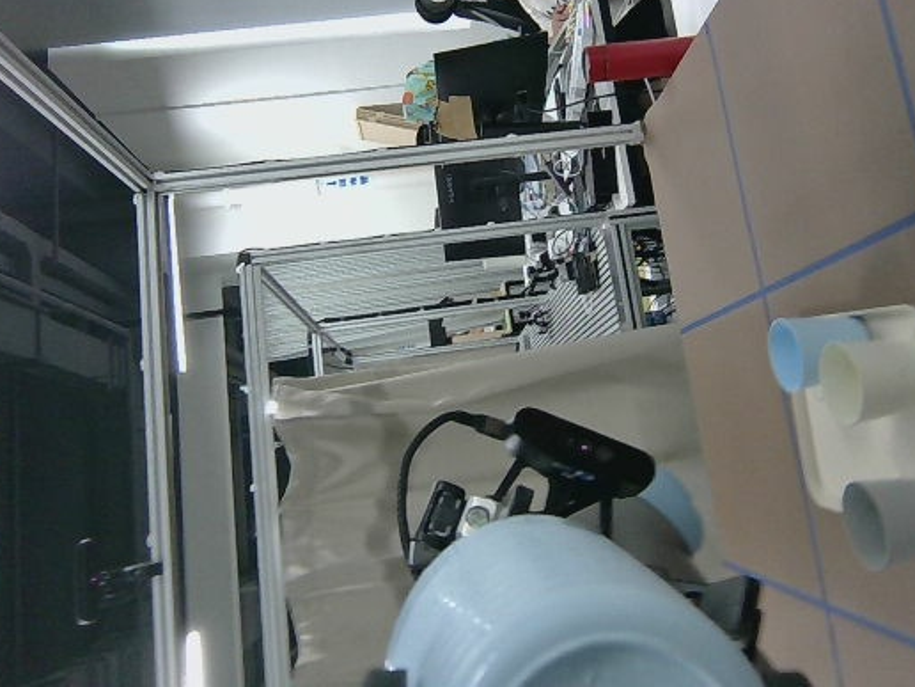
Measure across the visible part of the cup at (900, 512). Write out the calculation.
True span ≈ 6.7 cm
Edges: (898, 480), (903, 560)
Span in the image = √((903 − 898)² + (560 − 480)²) = 80 px
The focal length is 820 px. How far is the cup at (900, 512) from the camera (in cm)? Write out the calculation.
Distance = focal length × true span / span in the image = 820 × 6.7 / 80 = 68.7 cm
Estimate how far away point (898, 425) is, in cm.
80.9
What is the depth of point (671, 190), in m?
1.451
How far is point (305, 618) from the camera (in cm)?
187.3
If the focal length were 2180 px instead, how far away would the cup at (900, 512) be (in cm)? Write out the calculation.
Distance = focal length × true span / span in the image = 2180 × 6.7 / 80 = 182.6 cm
